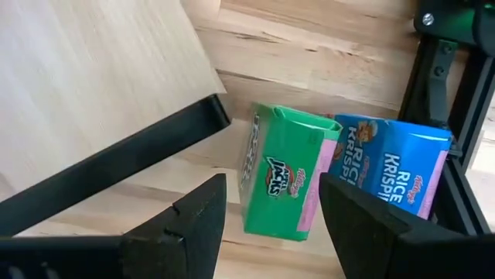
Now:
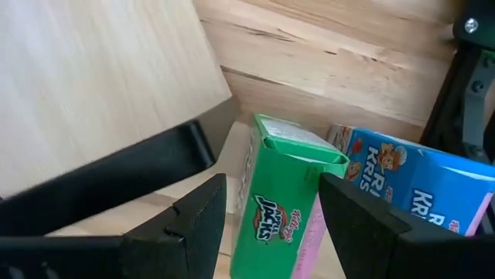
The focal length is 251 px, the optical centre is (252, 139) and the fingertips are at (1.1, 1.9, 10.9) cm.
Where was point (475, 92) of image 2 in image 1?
[437, 76]
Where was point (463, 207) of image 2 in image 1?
[424, 163]
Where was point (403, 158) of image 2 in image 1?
[375, 130]
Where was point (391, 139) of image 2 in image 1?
[366, 117]
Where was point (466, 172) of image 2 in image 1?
[423, 135]
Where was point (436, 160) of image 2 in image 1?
[399, 127]
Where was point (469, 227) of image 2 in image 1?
[430, 180]
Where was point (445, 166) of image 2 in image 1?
[407, 132]
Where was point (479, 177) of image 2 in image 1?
[433, 138]
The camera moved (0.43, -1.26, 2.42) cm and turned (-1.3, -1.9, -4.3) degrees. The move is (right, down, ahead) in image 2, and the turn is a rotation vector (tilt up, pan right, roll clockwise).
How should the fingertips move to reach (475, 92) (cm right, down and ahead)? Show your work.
Match in image 1: (437, 76)
Lens distortion: small
Without the rotation = (437, 76) rotated by (1.3, 1.9, 4.3) degrees = (456, 83)
Shift in x = 456 - 475 = -19 px
Pixels from centre = 456 - 252 = 204 px
Depth = (focal length * move right - pixels from centre * move ahead) / shift = (251 * 0.43 - 204 * 2.42) / (-19) = (107.93 - 493.68) / (-19) = -385.75 / (-19) = 20.3 cm
Right of the camera ~ 18.2 cm
Down from the camera ~ -3.9 cm
From the fingertips = (right, down, depth) - fingertips = (18.2, -3.9, 20.3) - (1.1, 1.9, 10.9) = (17.1, -5.8, 9.4) cm
Would the fingertips close on that exact spot? no
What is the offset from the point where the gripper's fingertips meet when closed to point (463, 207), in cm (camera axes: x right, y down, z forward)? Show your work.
Match in image 1: (424, 163)
Lens distortion: small
Without the rotation = (424, 163) rotated by (1.3, 1.9, 4.3) degrees = (434, 171)
Shift in y = 171 - 207 = -36 px
Pixels from centre = 171 - 139 = 32 px
Depth = (focal length * move down - pixels from centre * move ahead) / shift = (251 * (-1.26) - 32 * 2.42) / (-36) = (-316.26 - 77.44) / (-36) = -393.7 / (-36) = 10.9 cm
Right of the camera = (x - centre x) * depth / focal length = (463 - 252) * 10.9 / 251 = 9.2 cm
Down from the camera = (y - centre y) * depth / focal length = (207 - 139) * 10.9 / 251 = 3.0 cm
From the fingertips = (right, down, depth) - fingertips = (9.2, 3.0, 10.9) - (1.1, 1.9, 10.9) = (8.1, 1.1, 0.0) cm
Would the fingertips close on that exact spot? no
